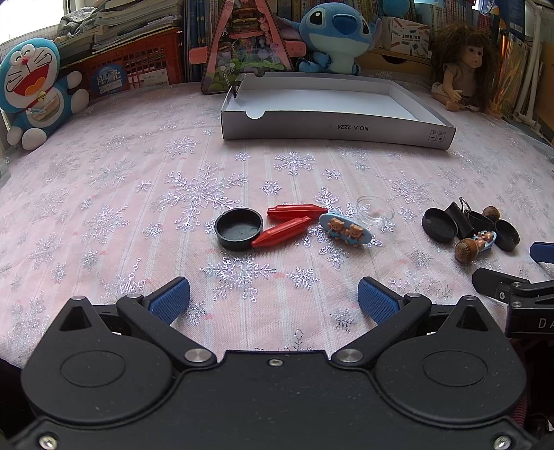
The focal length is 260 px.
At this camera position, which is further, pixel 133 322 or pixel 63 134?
pixel 63 134

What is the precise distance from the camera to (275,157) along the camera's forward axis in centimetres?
25.6

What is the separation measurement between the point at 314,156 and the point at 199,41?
16.99 inches

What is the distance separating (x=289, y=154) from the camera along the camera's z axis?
26.0 cm

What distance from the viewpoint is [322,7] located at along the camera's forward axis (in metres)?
0.366

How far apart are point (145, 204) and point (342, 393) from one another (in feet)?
0.696

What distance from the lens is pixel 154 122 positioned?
33.7cm

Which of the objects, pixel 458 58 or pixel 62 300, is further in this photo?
pixel 458 58

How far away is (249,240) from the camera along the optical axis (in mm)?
167

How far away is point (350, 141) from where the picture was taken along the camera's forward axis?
0.283 m

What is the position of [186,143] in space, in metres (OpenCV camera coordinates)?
(-0.103, -0.087, 0.282)

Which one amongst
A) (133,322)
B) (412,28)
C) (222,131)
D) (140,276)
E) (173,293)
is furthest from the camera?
(412,28)

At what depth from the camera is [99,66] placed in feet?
1.387

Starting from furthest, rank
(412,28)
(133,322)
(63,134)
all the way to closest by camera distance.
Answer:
1. (412,28)
2. (63,134)
3. (133,322)

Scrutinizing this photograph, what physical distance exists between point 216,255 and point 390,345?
0.425ft

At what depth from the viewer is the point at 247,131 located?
27.4 centimetres

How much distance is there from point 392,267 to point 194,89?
18.93 inches

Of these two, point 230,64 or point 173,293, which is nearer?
point 173,293

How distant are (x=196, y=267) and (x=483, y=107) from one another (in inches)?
28.21

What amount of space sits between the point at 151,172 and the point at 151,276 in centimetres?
13.1

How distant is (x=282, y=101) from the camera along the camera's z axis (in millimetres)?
382

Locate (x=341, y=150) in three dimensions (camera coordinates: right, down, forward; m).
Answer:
(0.071, -0.072, 0.266)

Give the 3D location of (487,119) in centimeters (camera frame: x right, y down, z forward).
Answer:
(50.6, -23.4, 42.6)
